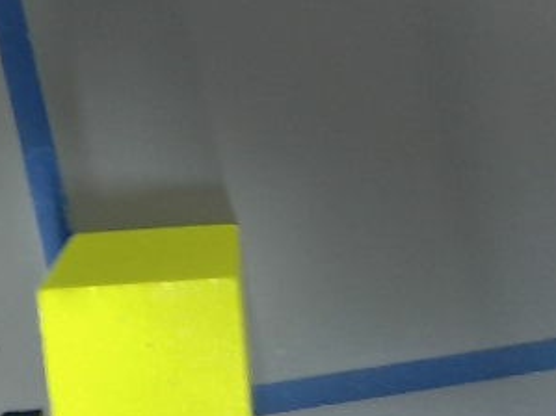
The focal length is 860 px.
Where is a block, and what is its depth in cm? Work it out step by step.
Location: (138, 305)
Endpoints: (45, 360), (246, 345)
Size in pixels = sqrt((246 - 45)^2 + (360 - 345)^2) = 202 px
Actual size: about 4.9 cm
Depth = focal length * actual size / size in pixels = 860 * 4.9 / 202 = 20.9 cm
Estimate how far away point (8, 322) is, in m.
0.26
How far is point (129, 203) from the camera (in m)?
0.26
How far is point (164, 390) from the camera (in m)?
0.21
